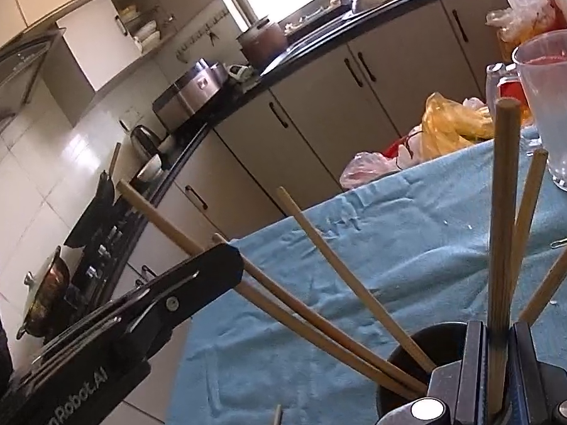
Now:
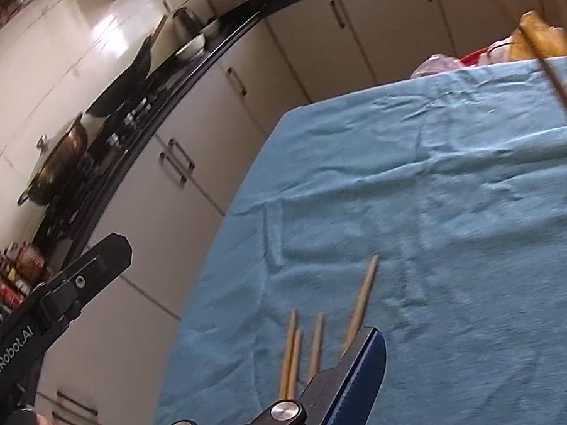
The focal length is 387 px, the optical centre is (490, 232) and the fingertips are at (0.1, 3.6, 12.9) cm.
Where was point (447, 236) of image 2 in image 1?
[329, 385]
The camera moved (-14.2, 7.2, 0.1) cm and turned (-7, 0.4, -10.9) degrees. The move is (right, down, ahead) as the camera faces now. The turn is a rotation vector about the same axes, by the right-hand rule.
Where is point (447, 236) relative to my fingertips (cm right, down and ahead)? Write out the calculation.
In image 1: (329, 385)
Lens distortion: too large to triangulate
Estimated depth: about 34.6 cm
Right of the camera = (x - centre x) * depth / focal length = (447 - 490) * 34.6 / 387 = -3.8 cm
Down from the camera = (y - centre y) * depth / focal length = (236 - 232) * 34.6 / 387 = 0.4 cm
Offset = (right, down, depth) - fingertips = (-3.8, 0.4, 34.6) - (0.1, 3.6, 12.9) = (-3.9, -3.2, 21.7) cm
Between the fingers? no
